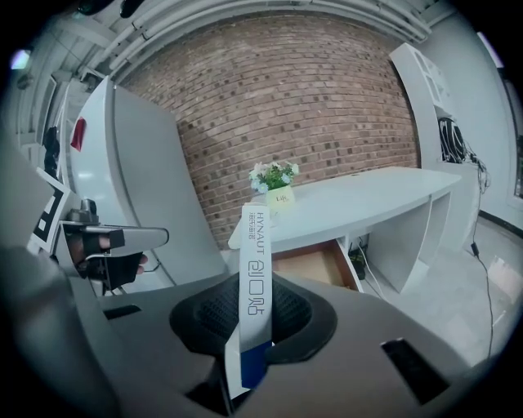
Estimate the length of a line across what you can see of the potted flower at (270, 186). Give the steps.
True span ≈ 14.8 cm
Edges: (252, 186), (291, 188)
Span in the image = sqrt((291 - 252)^2 + (188 - 186)^2) = 39 px
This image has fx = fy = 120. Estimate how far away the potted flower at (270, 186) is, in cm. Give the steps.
Distance from the camera = focal length * true span / span in the image = 120 * 14.8 / 39 = 45.5 cm
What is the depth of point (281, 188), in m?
0.446
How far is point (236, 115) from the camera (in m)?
0.681
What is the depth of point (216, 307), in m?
0.067
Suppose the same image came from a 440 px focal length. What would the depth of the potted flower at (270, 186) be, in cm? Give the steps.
Distance from the camera = focal length * true span / span in the image = 440 * 14.8 / 39 = 167.0 cm
